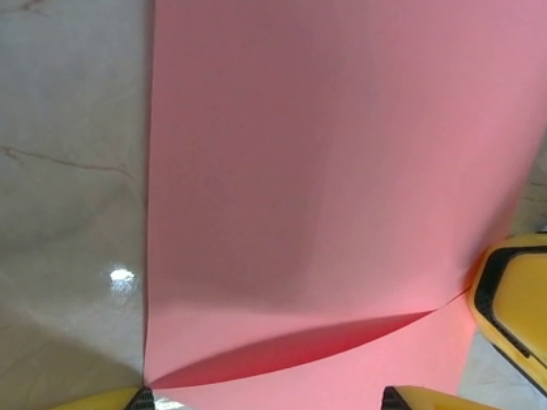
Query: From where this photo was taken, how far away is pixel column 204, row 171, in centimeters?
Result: 7.7
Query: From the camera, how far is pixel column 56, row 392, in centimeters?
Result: 7.9
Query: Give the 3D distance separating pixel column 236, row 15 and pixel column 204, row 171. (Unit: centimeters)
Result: 2.3
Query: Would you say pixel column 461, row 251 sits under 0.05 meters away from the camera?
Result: No
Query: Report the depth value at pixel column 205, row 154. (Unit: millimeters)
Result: 76
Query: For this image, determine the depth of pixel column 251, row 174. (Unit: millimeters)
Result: 82
